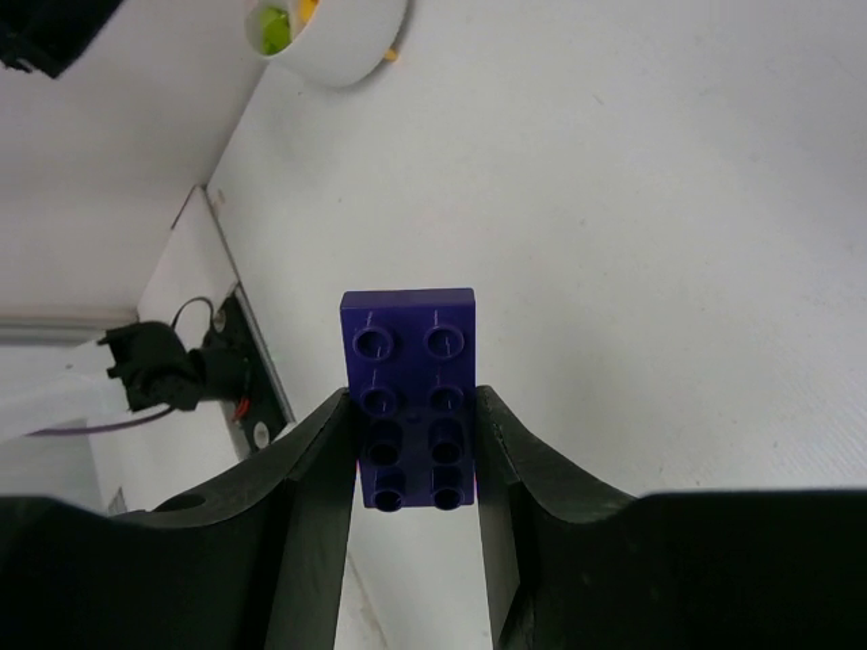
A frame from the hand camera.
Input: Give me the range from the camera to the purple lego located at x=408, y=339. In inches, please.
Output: I'd say 5.1 inches.
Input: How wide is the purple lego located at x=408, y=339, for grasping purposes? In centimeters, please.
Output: Roughly 3.0 centimeters.
